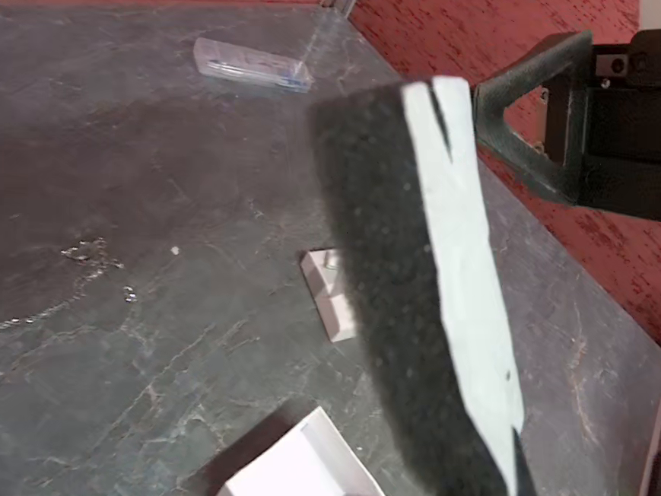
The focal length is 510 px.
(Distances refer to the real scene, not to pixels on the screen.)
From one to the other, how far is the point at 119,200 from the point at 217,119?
0.453 ft

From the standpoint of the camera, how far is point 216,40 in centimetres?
60.8

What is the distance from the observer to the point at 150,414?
382mm

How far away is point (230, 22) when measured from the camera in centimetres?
67.1

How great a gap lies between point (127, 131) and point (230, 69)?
0.463ft

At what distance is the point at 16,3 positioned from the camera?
21.61 inches

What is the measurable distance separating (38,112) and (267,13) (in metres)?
0.33

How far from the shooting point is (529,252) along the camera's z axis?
2.129ft

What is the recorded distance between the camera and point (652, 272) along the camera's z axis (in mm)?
658

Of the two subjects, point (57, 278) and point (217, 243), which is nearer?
point (57, 278)

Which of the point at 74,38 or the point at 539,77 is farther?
the point at 74,38

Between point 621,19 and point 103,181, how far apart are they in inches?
23.39

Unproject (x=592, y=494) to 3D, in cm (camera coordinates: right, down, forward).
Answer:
(24.1, 21.5, 46.1)

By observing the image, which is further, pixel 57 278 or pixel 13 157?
pixel 13 157

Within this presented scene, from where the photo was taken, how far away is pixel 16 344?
380 mm

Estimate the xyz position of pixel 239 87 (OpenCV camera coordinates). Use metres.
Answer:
(-0.094, -0.169, 0.606)

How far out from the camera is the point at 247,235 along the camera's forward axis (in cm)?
49.0
